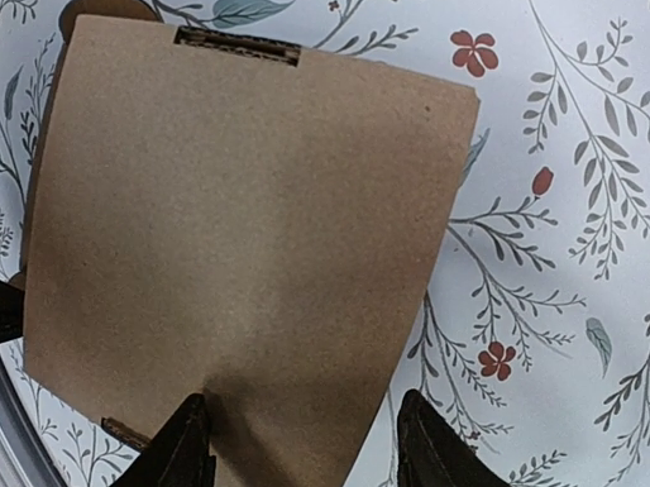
### Determine whether the paper box at pixel (243, 194) is positioned to the right of the gripper in the frame.
[A] No
[B] Yes
A

### How much up-down offset separates the paper box at pixel (243, 194) from the TCP's approach line in the tool frame?
[A] up 5 cm
[B] down 5 cm
A

